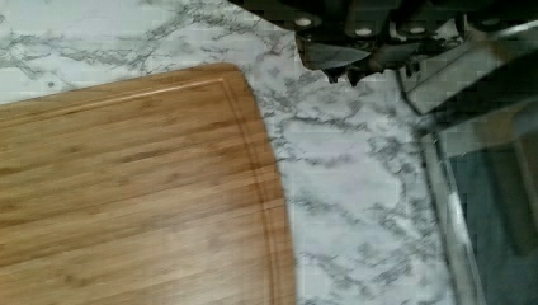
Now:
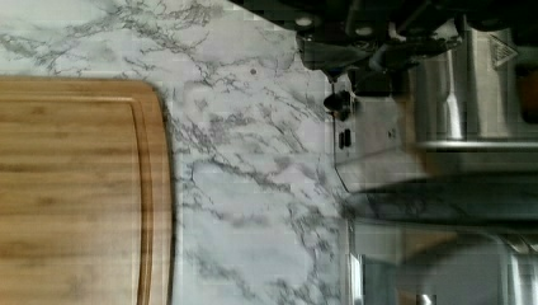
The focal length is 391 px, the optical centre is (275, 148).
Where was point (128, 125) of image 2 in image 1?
[223, 100]
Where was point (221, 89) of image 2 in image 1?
[287, 55]
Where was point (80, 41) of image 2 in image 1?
[160, 42]
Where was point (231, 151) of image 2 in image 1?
[309, 106]
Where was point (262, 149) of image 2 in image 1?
[334, 98]
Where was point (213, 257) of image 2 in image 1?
[317, 196]
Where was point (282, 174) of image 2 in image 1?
[357, 115]
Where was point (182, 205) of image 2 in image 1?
[279, 159]
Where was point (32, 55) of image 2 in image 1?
[123, 63]
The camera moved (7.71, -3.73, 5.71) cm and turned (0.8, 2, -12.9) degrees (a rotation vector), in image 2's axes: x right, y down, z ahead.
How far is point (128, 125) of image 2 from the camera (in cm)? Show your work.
Same point in image 1: (223, 100)
Lens distortion: small
Without the rotation = (223, 100) rotated by (-0.8, -2, 12.9) degrees = (221, 93)
Parallax in x = 221 - 128 = 93 px
Pixels from centre = 221 - 275 = -54 px
Depth = (focal length × move right - pixels from centre × move ahead) / parallax = (391 × 7.71 - (-54) × 5.71) / 93 = (3014.61 - (-308.34)) / 93 = 3322.95 / 93 = 35.7 cm
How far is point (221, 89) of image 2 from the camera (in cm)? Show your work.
Same point in image 1: (287, 55)
Lens distortion: small
Without the rotation = (287, 55) rotated by (-0.8, -2, 12.9) degrees = (293, 64)
Parallax in x = 293 - 221 = 72 px
Pixels from centre = 293 - 275 = 18 px
Depth = (focal length × move right - pixels from centre × move ahead) / parallax = (391 × 7.71 - 18 × 5.71) / 72 = (3014.61 - 102.78) / 72 = 2911.83 / 72 = 40.4 cm
